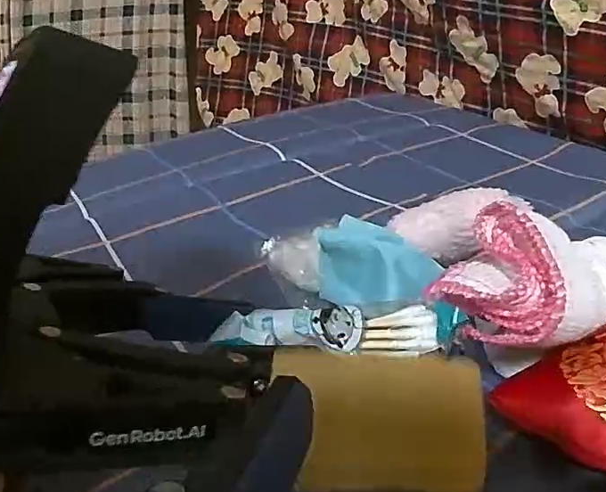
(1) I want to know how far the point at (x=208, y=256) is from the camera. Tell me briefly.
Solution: 34.2 centimeters.
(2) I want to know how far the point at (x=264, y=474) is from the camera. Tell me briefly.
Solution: 9.0 centimeters.
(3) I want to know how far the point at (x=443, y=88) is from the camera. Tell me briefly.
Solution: 65.5 centimeters.
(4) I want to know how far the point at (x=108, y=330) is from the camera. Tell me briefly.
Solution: 20.7 centimeters.
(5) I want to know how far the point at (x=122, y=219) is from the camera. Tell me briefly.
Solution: 38.8 centimeters.
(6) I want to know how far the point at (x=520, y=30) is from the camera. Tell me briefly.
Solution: 50.9 centimeters.
